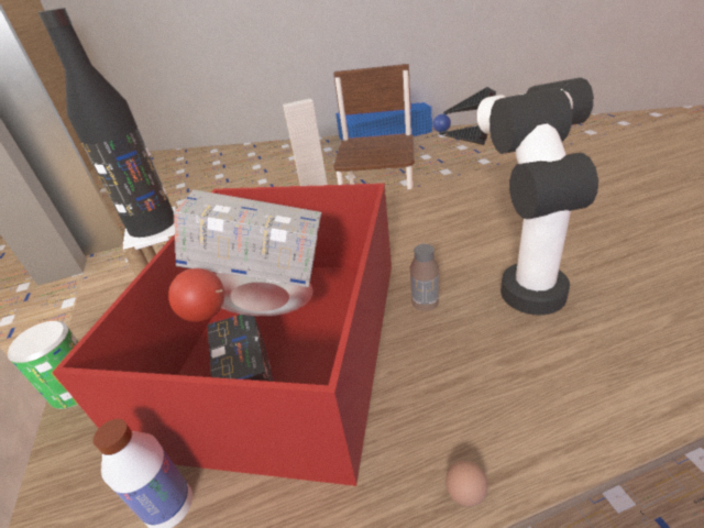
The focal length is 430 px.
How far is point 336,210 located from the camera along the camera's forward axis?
2.391 ft

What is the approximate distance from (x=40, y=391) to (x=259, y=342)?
0.317 meters

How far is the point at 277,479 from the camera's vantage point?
0.499 m

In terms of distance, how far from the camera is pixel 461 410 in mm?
540

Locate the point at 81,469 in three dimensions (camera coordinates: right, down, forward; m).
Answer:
(-0.339, 0.257, 0.539)

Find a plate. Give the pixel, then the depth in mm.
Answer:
(262,296), 648 mm

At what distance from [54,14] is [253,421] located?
52.0 centimetres

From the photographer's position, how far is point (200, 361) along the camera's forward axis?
25.87 inches

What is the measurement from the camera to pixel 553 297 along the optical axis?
630mm

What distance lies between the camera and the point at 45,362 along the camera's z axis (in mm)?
565

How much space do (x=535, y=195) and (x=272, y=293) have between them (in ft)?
1.295

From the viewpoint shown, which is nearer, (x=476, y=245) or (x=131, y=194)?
(x=131, y=194)

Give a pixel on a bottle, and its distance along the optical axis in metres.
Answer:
[109, 135], 0.569 metres

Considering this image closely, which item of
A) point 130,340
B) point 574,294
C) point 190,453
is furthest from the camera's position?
point 574,294

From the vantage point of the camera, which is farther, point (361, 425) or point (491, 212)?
point (491, 212)

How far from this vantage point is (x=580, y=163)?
54.1 cm

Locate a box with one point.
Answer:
[245, 238]

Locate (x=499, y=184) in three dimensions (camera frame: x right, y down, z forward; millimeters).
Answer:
(340, -183, 987)

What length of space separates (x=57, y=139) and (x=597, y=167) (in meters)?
2.659

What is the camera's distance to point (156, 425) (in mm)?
473
